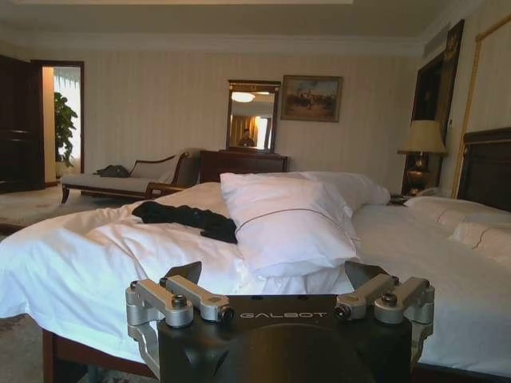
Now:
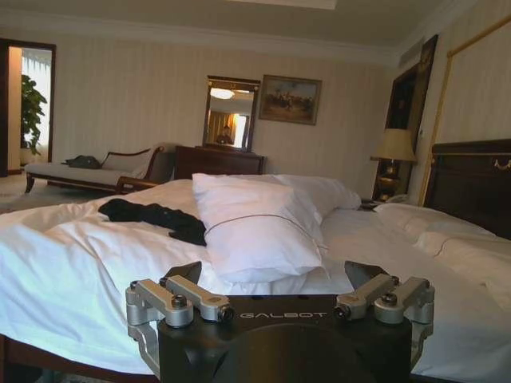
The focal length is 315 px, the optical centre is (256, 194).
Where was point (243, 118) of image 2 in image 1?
[265, 120]
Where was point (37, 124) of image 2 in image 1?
[70, 138]
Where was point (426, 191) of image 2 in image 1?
[459, 182]
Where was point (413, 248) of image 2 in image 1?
[449, 241]
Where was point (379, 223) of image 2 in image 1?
[411, 216]
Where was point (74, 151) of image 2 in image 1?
[104, 161]
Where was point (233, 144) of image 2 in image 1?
[256, 146]
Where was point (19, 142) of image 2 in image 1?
[54, 156]
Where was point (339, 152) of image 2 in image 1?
[364, 147]
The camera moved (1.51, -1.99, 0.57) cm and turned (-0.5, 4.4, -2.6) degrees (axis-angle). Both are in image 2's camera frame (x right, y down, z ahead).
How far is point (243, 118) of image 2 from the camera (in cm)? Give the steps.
Match in image 1: (265, 120)
Lens distortion: small
Corrected for the turn = (265, 120) rotated by (0.5, -4.4, 2.6) degrees = (244, 117)
Parallax in x = 244 - 243 = 1 px, too small to triangulate
Estimated depth ≈ 425.8 cm
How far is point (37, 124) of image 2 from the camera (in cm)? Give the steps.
Match in image 1: (70, 138)
Lens distortion: small
Corrected for the turn = (70, 138) rotated by (0.5, -4.4, 2.6) degrees = (38, 123)
Parallax in x = 38 - 37 = 1 px, too small to triangulate
Estimated depth ≈ 523.7 cm
